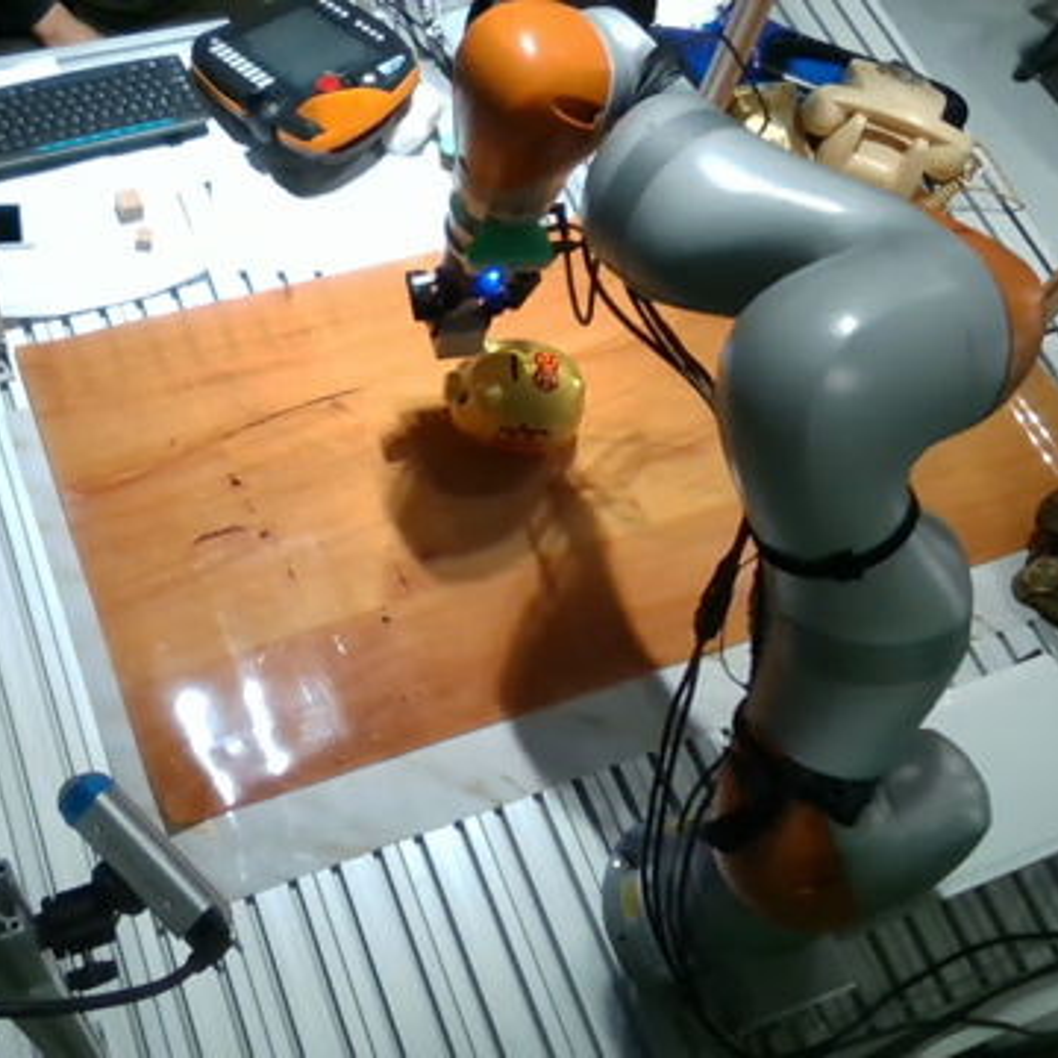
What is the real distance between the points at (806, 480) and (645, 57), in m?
0.438
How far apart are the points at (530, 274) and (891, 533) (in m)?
0.603
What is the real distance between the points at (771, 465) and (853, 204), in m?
0.199
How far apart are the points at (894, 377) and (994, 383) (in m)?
0.079
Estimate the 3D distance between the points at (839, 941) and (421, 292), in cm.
70.8
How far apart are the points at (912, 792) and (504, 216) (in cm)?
58.1
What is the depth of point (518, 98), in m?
1.024
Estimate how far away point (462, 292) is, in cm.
133.5
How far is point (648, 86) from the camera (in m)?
1.070
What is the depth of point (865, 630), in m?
0.875
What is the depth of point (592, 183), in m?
0.962
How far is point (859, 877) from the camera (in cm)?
94.6
